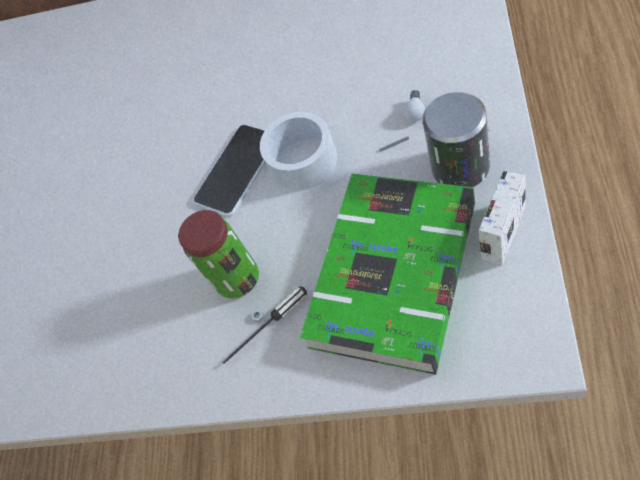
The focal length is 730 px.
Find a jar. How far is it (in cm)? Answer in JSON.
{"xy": [218, 253], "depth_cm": 82.9}
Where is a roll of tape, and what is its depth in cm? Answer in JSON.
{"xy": [290, 134], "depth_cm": 100.9}
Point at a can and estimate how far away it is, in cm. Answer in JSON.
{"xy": [457, 139], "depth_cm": 82.9}
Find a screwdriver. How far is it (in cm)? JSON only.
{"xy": [277, 313], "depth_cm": 88.3}
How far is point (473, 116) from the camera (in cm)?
83.7
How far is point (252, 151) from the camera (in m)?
1.022
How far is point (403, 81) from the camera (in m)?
1.029
